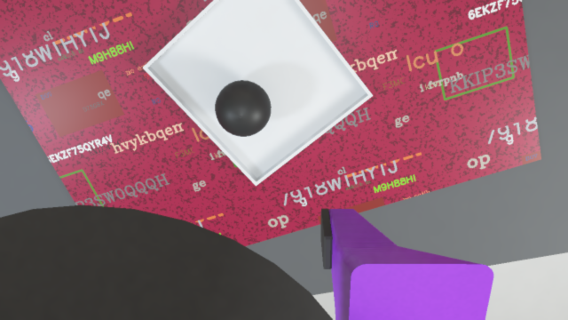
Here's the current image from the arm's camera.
- viewer distance to the ball seen at [242, 108] (m): 0.406
- depth reading for the tray seen at [266, 59] (m): 0.443
- the point at [134, 14] vs the point at [55, 197] farther: point at [55, 197]
- the point at [559, 283] vs the point at [11, 171] nearer: point at [11, 171]
